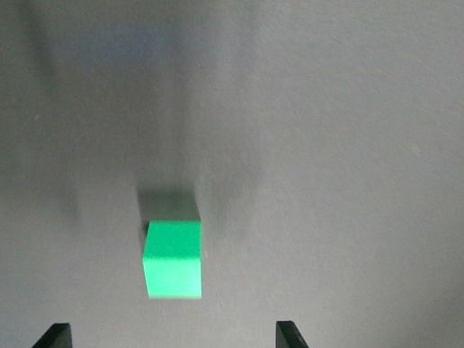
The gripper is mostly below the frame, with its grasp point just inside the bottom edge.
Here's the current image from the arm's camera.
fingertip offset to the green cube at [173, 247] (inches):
0 to the left, then 1 up, then 2 forward
